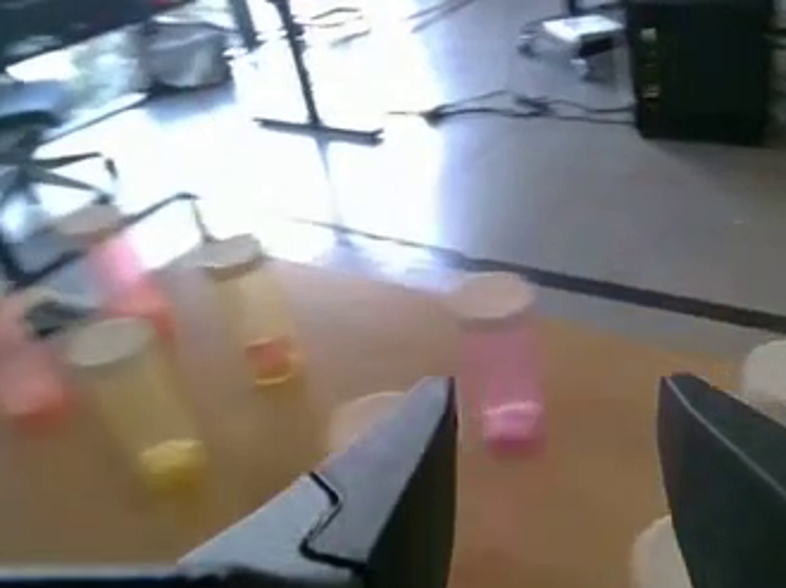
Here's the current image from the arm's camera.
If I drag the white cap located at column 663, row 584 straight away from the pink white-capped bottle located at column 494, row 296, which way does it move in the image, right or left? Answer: Right.
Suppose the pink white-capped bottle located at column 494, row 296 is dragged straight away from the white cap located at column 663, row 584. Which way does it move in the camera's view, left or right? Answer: Left.
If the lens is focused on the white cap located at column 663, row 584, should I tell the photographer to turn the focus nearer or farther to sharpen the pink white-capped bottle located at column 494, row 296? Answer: Farther.
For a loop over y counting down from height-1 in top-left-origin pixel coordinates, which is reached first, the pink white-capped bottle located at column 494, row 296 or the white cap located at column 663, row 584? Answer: The white cap.
